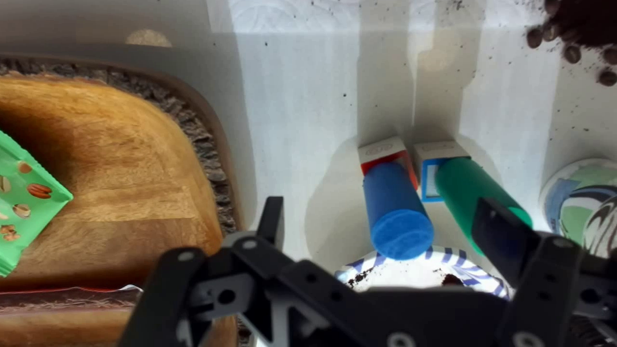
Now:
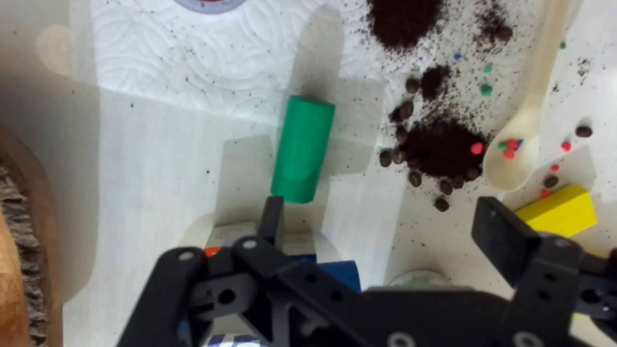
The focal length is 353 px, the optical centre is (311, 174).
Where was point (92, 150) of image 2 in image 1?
[239, 96]
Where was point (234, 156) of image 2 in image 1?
[367, 73]
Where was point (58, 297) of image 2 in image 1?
[244, 224]
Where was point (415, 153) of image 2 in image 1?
[570, 23]
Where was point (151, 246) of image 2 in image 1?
[302, 176]
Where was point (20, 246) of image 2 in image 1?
[212, 182]
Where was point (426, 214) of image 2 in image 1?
[589, 94]
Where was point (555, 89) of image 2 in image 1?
out of view
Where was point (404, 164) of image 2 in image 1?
[557, 40]
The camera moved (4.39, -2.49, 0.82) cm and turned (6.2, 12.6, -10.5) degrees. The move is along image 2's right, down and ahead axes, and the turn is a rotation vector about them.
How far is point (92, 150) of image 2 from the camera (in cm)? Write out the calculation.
Match in image 1: (239, 96)
Lens distortion: small
Without the rotation = (239, 96) rotated by (-6.2, -12.6, 10.5) degrees = (169, 112)
Disparity in x = 169 - 92 = 77 px
Pixels from centre = 169 - 311 = -142 px
Depth = (focal length · move right - pixels from centre · move ahead) / disparity = (353 · 4.39 - (-142) · 0.82) / 77 = (1549.67 - (-116.44)) / 77 = 1666.11 / 77 = 21.6 cm
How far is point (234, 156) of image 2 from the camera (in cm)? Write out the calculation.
Match in image 1: (367, 73)
Lens distortion: small
Without the rotation = (367, 73) rotated by (-6.2, -12.6, 10.5) degrees = (302, 119)
Disparity in x = 302 - 234 = 68 px
Pixels from centre = 302 - 311 = -9 px
Depth = (focal length · move right - pixels from centre · move ahead) / disparity = (353 · 4.39 - (-9) · 0.82) / 68 = (1549.67 - (-7.38)) / 68 = 1557.05 / 68 = 22.9 cm
